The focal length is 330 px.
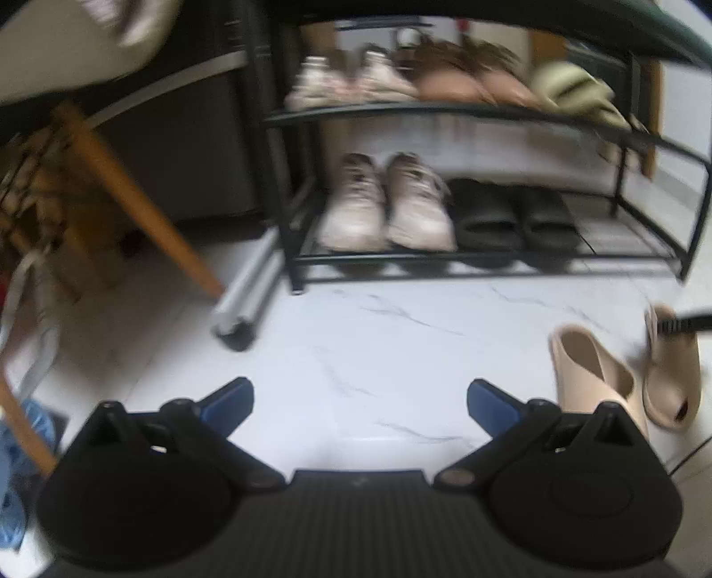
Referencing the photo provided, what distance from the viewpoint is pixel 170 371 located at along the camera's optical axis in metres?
0.408

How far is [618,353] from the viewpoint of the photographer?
35.0 centimetres

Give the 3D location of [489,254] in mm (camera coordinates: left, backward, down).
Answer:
(-201, -471, -74)

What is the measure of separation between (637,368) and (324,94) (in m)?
0.545

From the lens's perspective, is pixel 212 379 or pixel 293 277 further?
pixel 293 277

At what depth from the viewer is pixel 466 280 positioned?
1.681 feet

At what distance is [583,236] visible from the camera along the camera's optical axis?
60.7 centimetres

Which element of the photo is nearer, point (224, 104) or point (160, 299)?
point (224, 104)

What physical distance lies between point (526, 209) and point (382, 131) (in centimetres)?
158.9

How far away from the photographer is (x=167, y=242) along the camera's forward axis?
39.6 cm

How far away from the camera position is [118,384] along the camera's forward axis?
38.9cm

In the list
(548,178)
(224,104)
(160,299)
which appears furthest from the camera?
(548,178)

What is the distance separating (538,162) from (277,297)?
4.106 feet

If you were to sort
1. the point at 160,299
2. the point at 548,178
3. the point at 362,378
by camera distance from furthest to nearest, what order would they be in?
1. the point at 548,178
2. the point at 160,299
3. the point at 362,378

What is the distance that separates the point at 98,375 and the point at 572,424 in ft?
1.933

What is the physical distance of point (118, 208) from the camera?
0.644 metres

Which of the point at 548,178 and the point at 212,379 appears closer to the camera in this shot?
the point at 212,379

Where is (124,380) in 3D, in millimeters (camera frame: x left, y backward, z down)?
(349, -396, 115)

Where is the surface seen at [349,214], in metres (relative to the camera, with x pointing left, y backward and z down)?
(0.011, -0.488, -0.134)

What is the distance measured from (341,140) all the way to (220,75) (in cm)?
49.3

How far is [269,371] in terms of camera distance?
0.401 metres

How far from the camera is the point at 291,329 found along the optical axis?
0.460 meters

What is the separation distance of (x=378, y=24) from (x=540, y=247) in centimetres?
322.2
